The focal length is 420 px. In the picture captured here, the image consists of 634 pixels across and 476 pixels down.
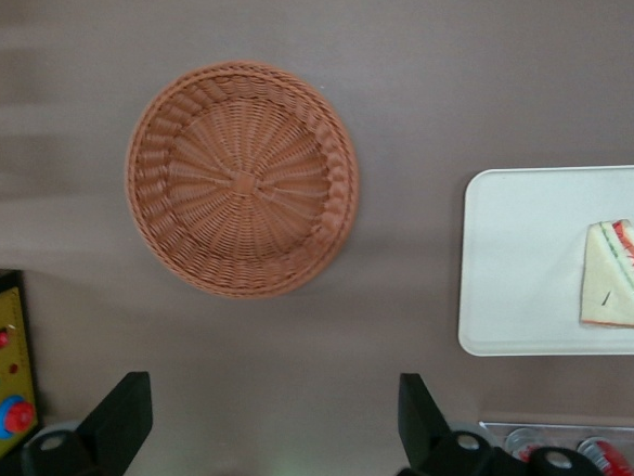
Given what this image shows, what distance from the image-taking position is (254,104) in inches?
21.10

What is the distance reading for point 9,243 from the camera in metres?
0.607

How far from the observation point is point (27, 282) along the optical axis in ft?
2.028

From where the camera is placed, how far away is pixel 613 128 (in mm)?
541

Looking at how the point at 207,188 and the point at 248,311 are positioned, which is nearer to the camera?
the point at 207,188

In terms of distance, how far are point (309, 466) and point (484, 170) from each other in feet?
1.721

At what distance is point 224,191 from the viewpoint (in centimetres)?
56.0

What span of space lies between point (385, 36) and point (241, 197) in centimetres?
27.4

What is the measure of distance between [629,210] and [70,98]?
75.9cm

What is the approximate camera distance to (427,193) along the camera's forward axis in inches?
22.35

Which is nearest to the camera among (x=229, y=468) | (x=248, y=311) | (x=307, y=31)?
(x=307, y=31)

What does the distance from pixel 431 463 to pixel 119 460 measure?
9.0 centimetres

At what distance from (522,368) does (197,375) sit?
1.601 ft

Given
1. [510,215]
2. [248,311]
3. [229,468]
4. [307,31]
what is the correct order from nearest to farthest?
[307,31] < [510,215] < [248,311] < [229,468]

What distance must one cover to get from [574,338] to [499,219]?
21.2 cm

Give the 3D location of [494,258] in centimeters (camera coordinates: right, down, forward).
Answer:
(24.5, 2.8, 58.1)

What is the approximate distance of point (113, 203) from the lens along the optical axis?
0.588 metres

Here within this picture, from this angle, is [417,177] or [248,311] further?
[248,311]

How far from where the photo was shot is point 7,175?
58.5 centimetres

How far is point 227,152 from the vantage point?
1.801ft

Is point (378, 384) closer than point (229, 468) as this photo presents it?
Yes

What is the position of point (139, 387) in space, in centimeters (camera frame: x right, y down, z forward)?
(-5.9, 4.9, 13.6)

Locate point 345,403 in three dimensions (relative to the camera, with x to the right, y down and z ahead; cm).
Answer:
(4.3, 25.5, 64.1)
